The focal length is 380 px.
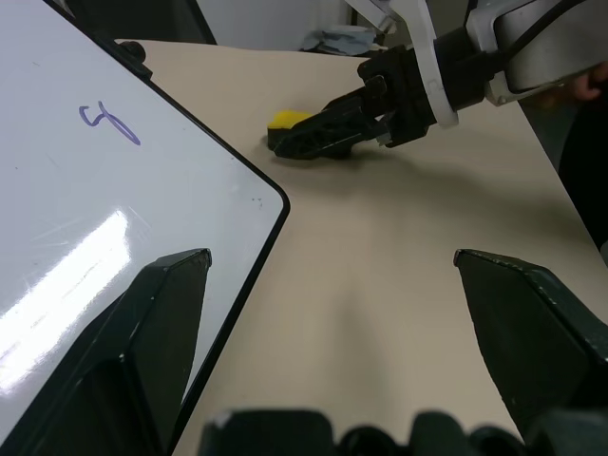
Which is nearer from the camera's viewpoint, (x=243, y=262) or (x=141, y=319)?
(x=141, y=319)

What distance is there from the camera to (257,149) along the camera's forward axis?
31.4 centimetres

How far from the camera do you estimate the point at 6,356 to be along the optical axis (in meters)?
0.104

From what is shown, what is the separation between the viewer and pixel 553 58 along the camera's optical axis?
0.645 ft

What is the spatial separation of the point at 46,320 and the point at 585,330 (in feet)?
0.450

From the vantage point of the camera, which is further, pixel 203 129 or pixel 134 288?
pixel 203 129

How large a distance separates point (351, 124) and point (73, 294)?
0.194m

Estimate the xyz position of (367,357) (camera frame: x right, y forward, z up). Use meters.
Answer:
(0.029, 0.175, -0.060)

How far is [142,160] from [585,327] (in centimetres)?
17.0

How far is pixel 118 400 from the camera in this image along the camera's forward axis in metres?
0.060

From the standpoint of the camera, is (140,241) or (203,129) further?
(203,129)

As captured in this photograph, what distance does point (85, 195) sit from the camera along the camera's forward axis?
0.144 metres

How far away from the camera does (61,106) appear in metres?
0.157

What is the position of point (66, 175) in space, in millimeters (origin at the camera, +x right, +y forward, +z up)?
(-91, 143, 21)

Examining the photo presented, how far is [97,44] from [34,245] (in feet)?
0.385

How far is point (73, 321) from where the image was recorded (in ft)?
0.388

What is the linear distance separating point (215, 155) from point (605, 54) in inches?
8.10

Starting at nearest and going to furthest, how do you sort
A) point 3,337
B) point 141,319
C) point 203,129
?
point 141,319 < point 3,337 < point 203,129

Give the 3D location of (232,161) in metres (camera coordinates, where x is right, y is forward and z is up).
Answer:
(-0.040, 0.208, 0.038)

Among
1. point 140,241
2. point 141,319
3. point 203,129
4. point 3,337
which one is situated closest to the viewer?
point 141,319

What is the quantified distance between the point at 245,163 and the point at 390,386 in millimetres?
136

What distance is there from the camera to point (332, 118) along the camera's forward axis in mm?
256

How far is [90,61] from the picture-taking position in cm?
17.8
